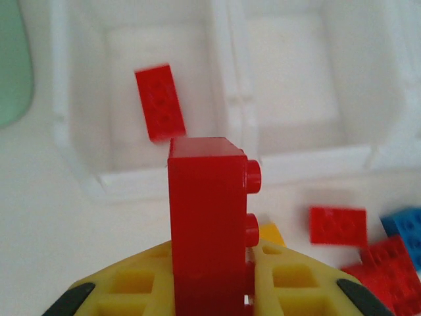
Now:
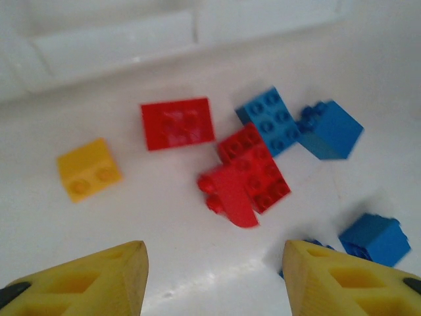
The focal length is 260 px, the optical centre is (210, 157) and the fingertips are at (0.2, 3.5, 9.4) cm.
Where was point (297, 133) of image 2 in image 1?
out of view
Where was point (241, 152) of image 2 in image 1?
[388, 261]
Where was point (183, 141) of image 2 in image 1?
[337, 240]
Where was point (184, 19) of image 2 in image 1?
[363, 152]
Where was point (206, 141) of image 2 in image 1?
[356, 244]
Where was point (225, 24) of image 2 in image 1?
[395, 157]
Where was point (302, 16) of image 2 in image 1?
out of view
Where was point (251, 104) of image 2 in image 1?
[402, 220]
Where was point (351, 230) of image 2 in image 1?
out of view
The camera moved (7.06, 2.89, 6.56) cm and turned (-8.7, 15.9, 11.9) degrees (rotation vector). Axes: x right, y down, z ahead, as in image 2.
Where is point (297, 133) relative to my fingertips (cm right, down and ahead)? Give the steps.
In image 1: out of view, so can't triangulate
Depth ≈ 20.3 cm
Right of the camera = (x - centre x) · depth / focal length = (297 - 210) · 20.3 / 260 = 6.8 cm
Down from the camera = (y - centre y) · depth / focal length = (133 - 157) · 20.3 / 260 = -1.9 cm
From the fingertips = (right, down, depth) - fingertips = (6.8, -1.9, 20.3) - (0.2, 3.5, 9.4) = (6.6, -5.4, 10.9) cm
Is that point where the fingertips would close? no
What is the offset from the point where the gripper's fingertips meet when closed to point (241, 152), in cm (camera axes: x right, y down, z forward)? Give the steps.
In image 1: (388, 261)
Lens distortion: small
Corrected for the turn = (388, 261) rotated by (8.7, -15.9, -11.9) degrees = (304, 182)
Shift in x = 304 - 241 = 63 px
Pixels from centre = 304 - 210 = 94 px
Depth = (focal length · move right - pixels from centre · move ahead) / shift = (260 · 7.06 - 94 · 6.56) / 63 = (1835.6 - 616.64) / 63 = 1218.96 / 63 = 19.3 cm
Right of the camera = (x - centre x) · depth / focal length = (241 - 210) · 19.3 / 260 = 2.3 cm
Down from the camera = (y - centre y) · depth / focal length = (152 - 157) · 19.3 / 260 = -0.4 cm
From the fingertips = (right, down, depth) - fingertips = (2.3, -0.4, 19.3) - (0.2, 3.5, 9.4) = (2.1, -3.9, 9.9) cm
Is that point where the fingertips would close? no
